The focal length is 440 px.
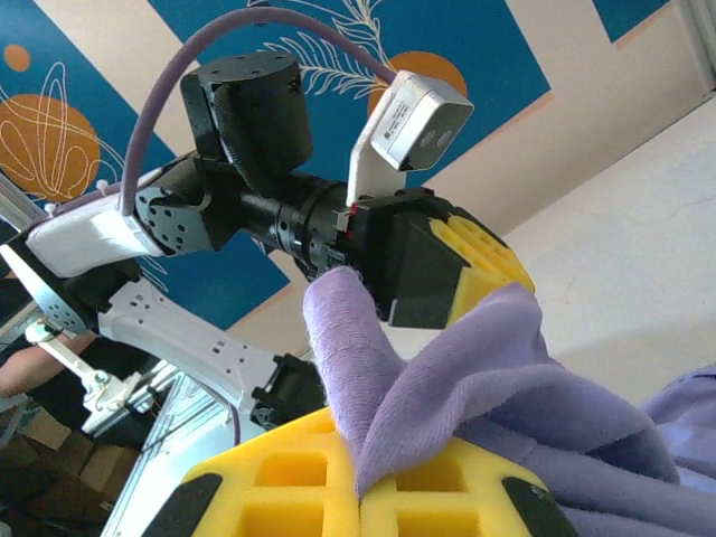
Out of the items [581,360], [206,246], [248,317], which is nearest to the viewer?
[206,246]

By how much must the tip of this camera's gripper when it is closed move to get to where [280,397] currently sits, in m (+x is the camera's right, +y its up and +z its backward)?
(-0.082, -0.105, -0.377)

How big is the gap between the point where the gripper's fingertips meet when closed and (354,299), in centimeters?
2.8

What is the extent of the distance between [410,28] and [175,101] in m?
0.37

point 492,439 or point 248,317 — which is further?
point 248,317

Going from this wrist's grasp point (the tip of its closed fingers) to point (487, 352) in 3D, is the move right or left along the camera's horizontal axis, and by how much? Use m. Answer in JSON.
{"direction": "right", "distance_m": 0.024}

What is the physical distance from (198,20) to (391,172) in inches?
20.76

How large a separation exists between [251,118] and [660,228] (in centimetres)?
48.2

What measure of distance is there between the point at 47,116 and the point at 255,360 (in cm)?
51.1

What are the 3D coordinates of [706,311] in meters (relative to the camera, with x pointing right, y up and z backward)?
(0.314, -0.039, -0.389)

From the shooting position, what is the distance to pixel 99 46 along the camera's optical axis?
2.044 ft

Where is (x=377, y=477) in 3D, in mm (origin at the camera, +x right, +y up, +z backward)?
(3, -30, -63)

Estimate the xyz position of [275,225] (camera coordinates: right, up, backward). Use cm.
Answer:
(-5.1, 2.8, -28.2)

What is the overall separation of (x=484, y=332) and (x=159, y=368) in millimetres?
1396

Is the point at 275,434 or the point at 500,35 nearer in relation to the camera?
the point at 275,434

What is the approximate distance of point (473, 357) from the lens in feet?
0.26

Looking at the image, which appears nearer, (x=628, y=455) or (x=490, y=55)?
(x=628, y=455)

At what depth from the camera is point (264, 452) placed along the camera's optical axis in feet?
0.23

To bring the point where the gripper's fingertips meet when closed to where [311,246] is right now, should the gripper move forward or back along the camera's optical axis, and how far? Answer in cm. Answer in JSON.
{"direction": "forward", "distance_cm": 17.2}

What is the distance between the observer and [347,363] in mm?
76

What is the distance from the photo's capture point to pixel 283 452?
0.234 ft

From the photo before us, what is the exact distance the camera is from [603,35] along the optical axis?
66.7cm

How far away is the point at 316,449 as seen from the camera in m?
0.07

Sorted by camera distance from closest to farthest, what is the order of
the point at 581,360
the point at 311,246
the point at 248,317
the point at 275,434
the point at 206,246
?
the point at 275,434 < the point at 311,246 < the point at 206,246 < the point at 581,360 < the point at 248,317

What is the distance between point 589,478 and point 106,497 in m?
3.39

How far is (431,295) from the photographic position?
21.9 cm

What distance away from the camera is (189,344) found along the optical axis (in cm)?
47.5
